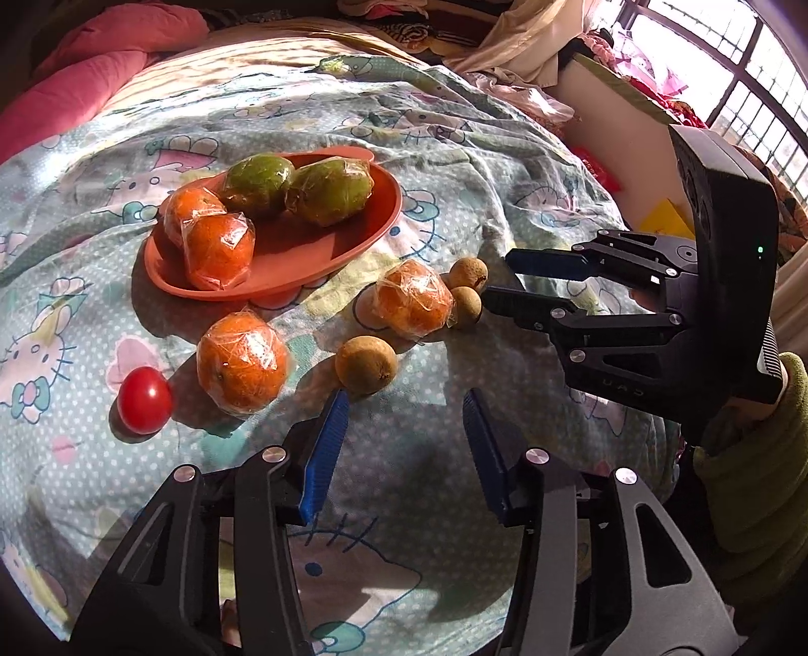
> When the red cherry tomato at <145, 400> and the brown round fruit at <366, 365> are slid together sideways, which edge of the brown round fruit at <366, 365> makes contact, left or right?
left
> Sweeping your eyes across the image from left to right, which do you reach first, the red cherry tomato at <145, 400> or the brown round fruit at <366, 365>?
the red cherry tomato
